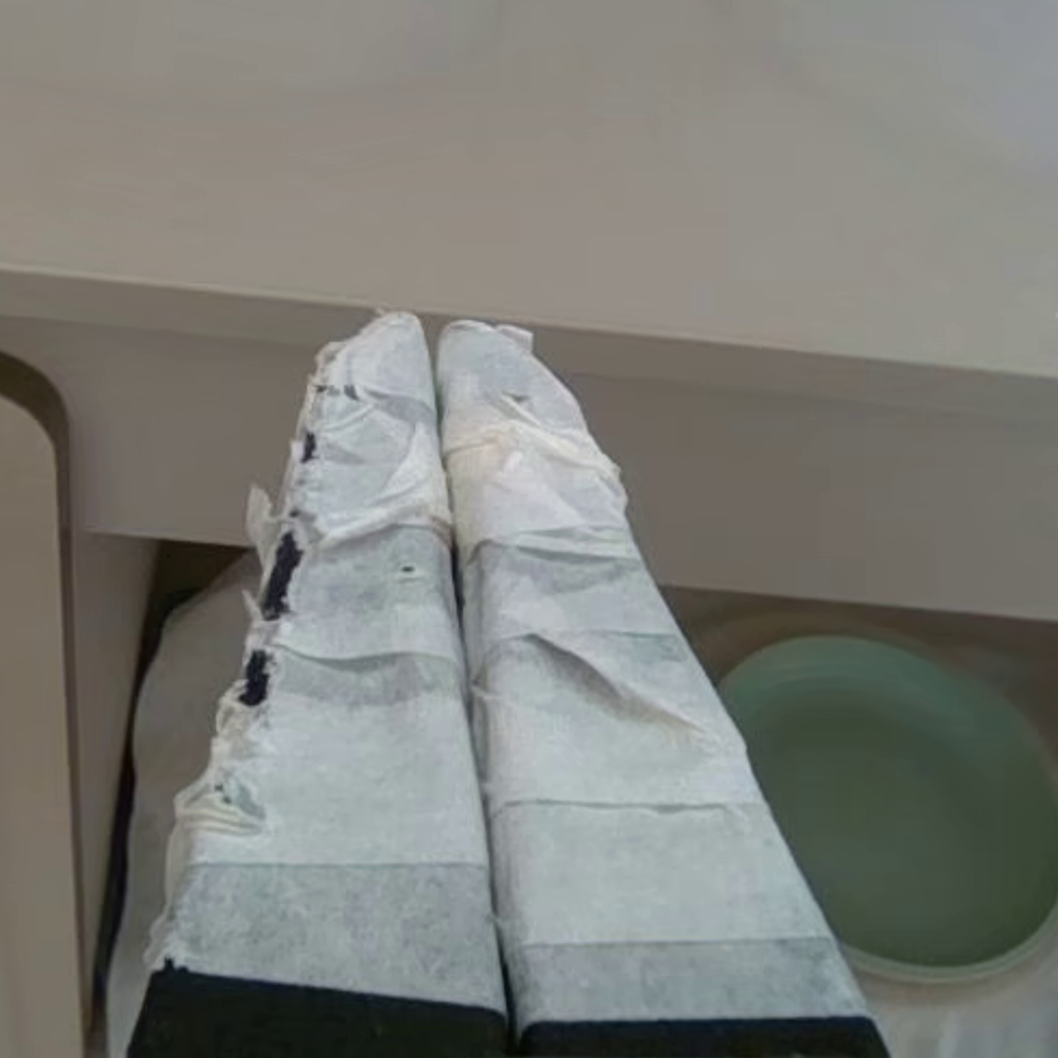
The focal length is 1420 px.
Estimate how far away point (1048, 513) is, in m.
0.40
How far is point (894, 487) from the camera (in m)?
0.39
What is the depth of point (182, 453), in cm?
39.9
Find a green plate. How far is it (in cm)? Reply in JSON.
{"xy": [903, 769], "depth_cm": 79.2}
